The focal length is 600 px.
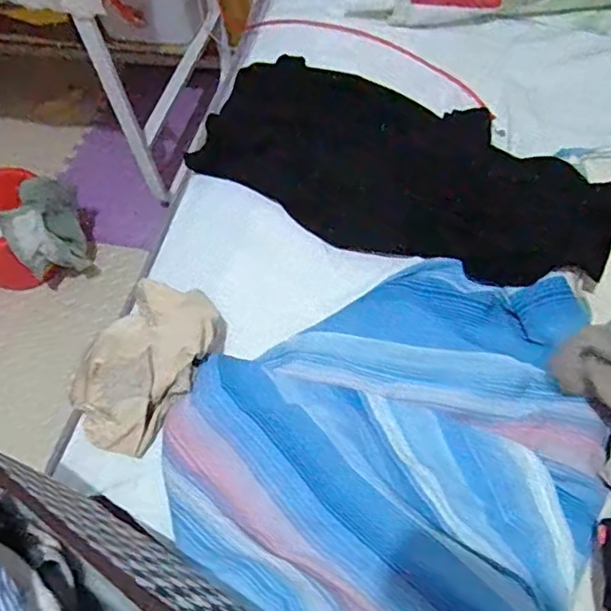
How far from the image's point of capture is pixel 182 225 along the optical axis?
73.5cm

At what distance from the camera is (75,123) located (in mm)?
1629

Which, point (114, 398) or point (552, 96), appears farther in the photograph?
point (552, 96)

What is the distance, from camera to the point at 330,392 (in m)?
0.556

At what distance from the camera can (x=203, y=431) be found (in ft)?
1.789

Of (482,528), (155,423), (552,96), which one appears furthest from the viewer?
(552,96)

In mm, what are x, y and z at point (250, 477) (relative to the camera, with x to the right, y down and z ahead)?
(-47, 149, 518)

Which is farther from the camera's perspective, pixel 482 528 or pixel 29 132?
pixel 29 132

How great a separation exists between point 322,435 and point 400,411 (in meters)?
0.079

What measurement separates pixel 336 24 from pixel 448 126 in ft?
0.895

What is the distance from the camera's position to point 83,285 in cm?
129.8

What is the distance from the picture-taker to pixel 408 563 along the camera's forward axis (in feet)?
1.533

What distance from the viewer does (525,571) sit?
45.6 centimetres

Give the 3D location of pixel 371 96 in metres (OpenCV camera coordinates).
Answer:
(0.089, -0.278, 0.810)

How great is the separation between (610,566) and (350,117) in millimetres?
579

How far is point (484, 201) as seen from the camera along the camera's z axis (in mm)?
679

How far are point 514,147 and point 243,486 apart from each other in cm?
53.9

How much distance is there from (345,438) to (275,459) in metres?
0.064

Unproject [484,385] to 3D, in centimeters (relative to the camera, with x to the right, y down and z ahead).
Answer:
(16.7, 7.4, 55.8)

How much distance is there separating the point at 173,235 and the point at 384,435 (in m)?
0.365

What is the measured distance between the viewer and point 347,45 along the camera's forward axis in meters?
0.867

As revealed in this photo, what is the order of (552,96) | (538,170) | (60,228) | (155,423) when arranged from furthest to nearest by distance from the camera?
(60,228) > (552,96) > (538,170) > (155,423)

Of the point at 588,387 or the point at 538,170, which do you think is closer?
the point at 588,387
